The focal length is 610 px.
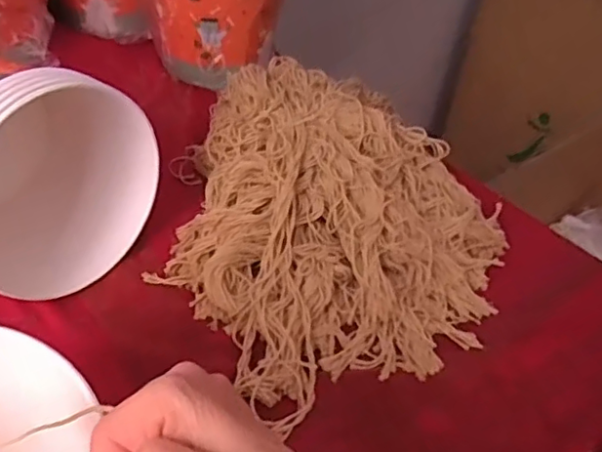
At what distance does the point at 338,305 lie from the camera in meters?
0.476

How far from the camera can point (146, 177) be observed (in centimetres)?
47.2

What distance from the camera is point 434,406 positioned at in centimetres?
43.3

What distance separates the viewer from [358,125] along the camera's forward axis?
53.9cm

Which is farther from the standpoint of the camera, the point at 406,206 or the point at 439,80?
the point at 439,80

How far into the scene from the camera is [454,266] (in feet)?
1.637

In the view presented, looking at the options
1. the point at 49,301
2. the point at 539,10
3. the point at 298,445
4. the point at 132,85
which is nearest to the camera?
the point at 298,445

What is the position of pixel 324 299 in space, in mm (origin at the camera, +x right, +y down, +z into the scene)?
(18, 56, 466)

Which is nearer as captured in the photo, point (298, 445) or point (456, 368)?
point (298, 445)

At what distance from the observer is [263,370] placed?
421 mm

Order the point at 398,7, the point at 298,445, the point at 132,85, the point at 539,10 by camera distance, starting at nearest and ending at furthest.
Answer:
the point at 298,445
the point at 132,85
the point at 539,10
the point at 398,7

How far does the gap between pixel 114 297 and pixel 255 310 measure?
0.114 meters

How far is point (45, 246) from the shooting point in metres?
0.436

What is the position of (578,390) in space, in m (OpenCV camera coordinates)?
(0.193, 0.116, 0.444)

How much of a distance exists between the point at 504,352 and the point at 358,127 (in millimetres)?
219

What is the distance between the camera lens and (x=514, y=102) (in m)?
1.697

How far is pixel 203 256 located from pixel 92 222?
92 millimetres

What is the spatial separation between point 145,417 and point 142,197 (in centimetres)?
29.2

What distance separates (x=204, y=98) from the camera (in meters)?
0.694

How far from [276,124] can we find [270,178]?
6.4 centimetres

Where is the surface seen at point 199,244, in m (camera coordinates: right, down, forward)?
(-0.083, 0.015, 0.491)

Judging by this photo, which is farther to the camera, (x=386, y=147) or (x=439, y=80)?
(x=439, y=80)

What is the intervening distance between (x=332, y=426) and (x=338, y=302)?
0.099 metres
